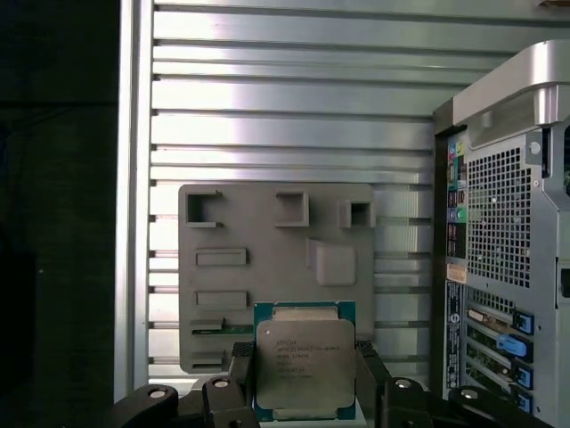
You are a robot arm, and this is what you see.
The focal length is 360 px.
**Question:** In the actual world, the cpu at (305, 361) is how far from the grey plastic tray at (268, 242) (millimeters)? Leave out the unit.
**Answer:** 248

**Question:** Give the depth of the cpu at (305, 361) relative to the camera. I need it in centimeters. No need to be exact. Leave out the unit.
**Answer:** 15

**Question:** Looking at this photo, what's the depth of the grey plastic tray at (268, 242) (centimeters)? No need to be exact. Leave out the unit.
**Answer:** 39

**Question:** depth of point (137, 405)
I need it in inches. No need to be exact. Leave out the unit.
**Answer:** 4

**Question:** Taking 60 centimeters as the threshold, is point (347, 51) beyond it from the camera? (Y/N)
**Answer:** N.

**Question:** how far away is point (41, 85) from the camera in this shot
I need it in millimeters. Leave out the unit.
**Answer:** 1194

